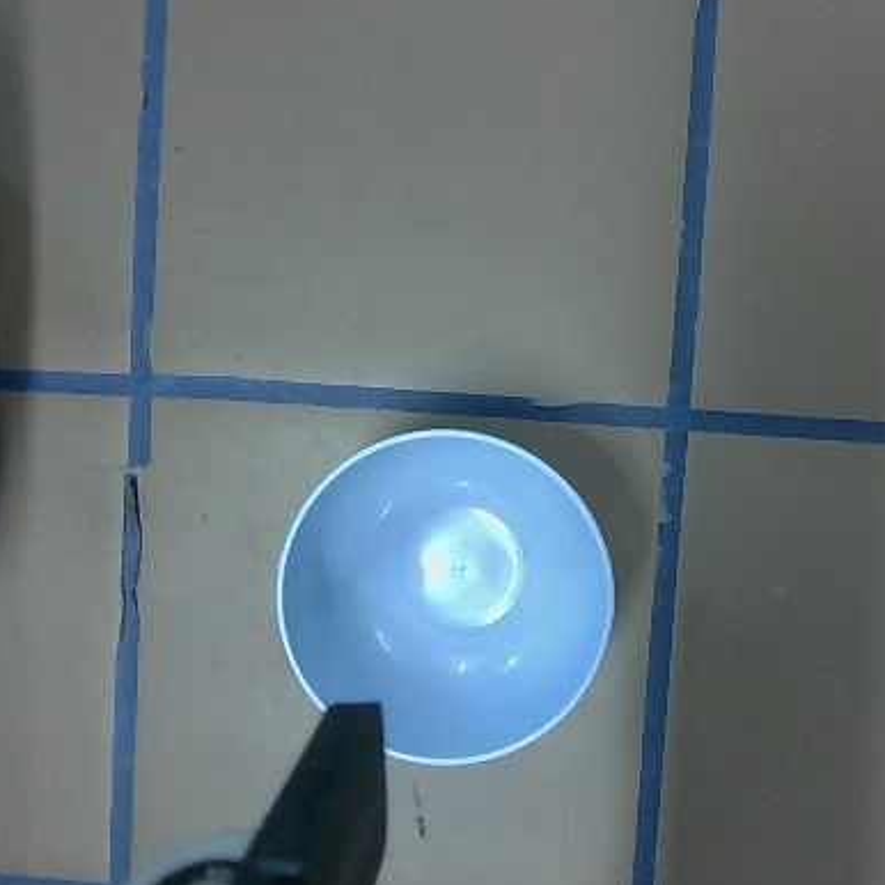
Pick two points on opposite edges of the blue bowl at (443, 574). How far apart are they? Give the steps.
Actual size ≈ 13.5 cm
Edges: (305, 503), (586, 684)
Size in pixels = sqrt((586 - 305)^2 + (684 - 503)^2) = 334 px
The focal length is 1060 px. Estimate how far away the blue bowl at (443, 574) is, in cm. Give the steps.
Distance = focal length * actual size / size in pixels = 1060 * 13.5 / 334 = 42.8 cm
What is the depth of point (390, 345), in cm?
47.8
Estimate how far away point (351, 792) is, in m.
0.131
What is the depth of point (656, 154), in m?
0.467
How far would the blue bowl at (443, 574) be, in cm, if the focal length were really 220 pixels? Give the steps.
Distance = focal length * actual size / size in pixels = 220 * 13.5 / 334 = 8.9 cm
